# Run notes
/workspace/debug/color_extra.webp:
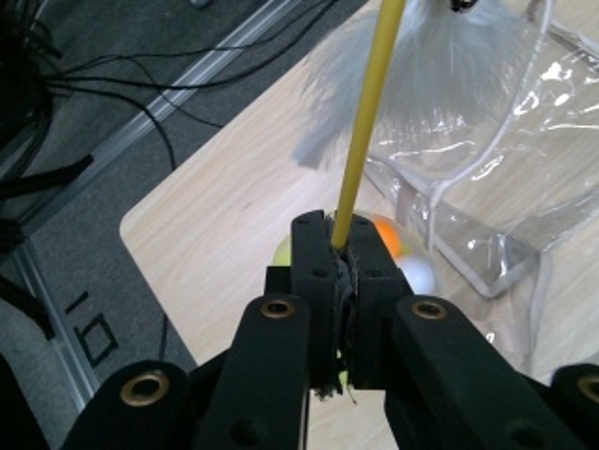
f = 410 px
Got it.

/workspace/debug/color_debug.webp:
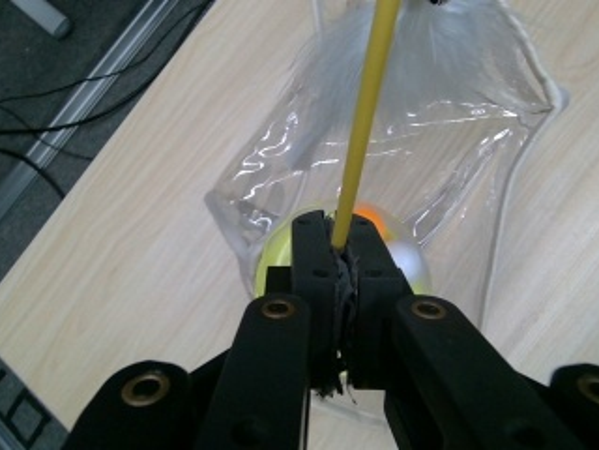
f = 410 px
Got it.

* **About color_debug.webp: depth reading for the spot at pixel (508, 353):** 36 cm.
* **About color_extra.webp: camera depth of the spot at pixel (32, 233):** 130 cm.
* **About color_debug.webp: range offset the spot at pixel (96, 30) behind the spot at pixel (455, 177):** 79 cm.
